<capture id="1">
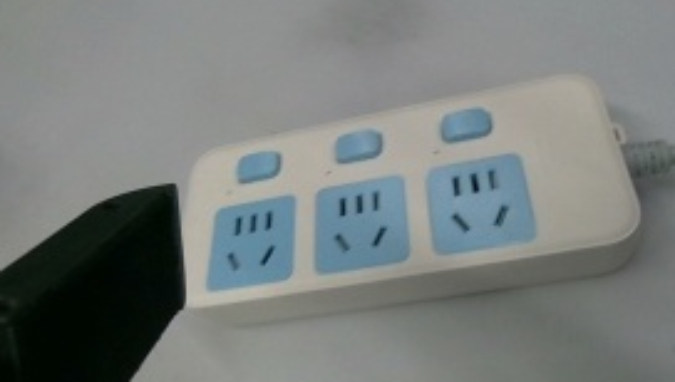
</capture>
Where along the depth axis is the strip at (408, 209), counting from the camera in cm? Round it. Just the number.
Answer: 19
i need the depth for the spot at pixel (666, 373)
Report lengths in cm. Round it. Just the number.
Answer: 16
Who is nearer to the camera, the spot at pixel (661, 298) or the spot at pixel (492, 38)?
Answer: spot at pixel (661, 298)
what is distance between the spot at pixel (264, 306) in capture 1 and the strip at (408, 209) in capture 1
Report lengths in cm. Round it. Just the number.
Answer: 6
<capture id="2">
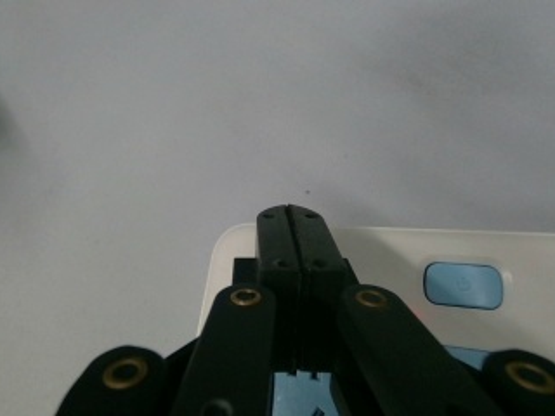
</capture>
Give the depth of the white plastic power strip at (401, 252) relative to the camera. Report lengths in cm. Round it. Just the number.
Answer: 11
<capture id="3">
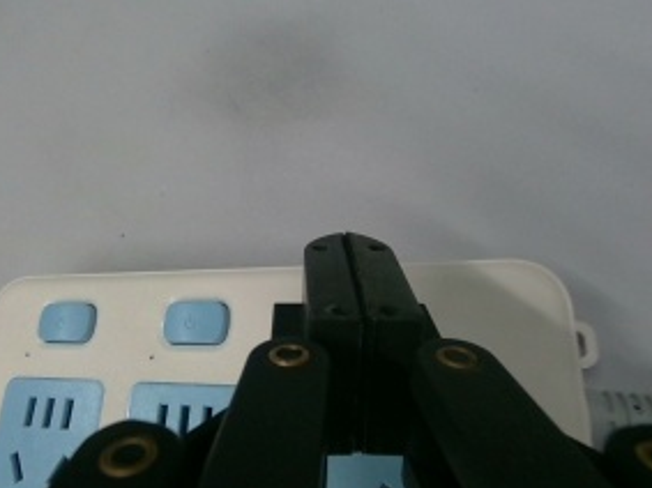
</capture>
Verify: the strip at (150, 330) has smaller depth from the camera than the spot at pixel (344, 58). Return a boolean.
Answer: true
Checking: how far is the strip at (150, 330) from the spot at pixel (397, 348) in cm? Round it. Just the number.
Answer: 8
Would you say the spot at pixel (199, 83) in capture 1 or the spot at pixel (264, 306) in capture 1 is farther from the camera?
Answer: spot at pixel (199, 83) in capture 1
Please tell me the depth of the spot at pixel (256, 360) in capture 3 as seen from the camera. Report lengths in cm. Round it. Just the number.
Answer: 7
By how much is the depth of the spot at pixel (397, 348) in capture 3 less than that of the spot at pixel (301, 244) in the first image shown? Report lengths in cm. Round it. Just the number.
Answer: 12
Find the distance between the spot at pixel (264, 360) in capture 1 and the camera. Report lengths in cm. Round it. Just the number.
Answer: 21
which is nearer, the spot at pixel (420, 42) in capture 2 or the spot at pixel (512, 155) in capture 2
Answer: spot at pixel (512, 155) in capture 2
